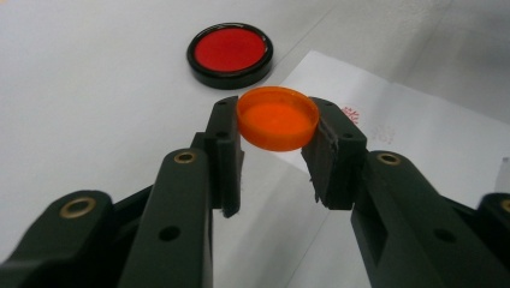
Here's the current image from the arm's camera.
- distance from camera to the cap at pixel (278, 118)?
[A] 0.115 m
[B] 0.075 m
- [B]
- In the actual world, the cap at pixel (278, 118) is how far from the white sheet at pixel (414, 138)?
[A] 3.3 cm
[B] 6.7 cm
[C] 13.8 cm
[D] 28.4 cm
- [C]
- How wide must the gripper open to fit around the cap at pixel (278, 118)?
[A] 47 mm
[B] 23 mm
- [B]
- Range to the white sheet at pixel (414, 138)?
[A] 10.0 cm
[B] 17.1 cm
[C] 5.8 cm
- [B]
